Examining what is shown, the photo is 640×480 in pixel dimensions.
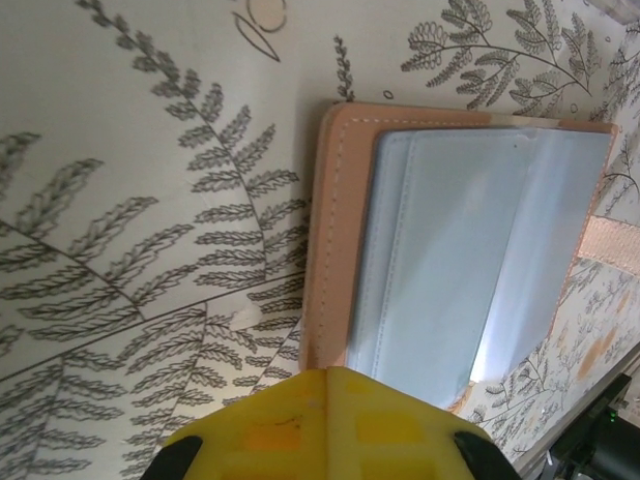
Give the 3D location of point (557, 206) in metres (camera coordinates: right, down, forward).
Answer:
(0.088, -0.012, 0.149)

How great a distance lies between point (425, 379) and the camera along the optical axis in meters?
0.128

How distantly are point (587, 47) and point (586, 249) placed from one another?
3.85 inches

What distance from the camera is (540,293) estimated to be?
0.167 metres

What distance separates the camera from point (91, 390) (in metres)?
0.069

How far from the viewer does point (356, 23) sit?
0.078m

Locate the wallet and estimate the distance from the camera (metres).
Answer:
(456, 250), 0.113 metres

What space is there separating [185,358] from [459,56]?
0.094 m

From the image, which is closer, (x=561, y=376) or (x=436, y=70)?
(x=436, y=70)

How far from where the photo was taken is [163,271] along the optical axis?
2.75 inches

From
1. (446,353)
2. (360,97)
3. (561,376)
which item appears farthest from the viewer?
(561,376)

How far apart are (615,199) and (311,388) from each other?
0.224m

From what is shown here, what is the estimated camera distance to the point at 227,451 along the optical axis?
0.198 feet

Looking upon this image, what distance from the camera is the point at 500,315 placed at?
0.489 feet

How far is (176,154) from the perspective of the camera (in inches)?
2.55

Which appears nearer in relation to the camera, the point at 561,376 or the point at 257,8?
the point at 257,8

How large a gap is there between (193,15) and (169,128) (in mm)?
17

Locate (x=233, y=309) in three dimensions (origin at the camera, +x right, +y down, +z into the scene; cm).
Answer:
(-1.8, 1.4, 8.2)
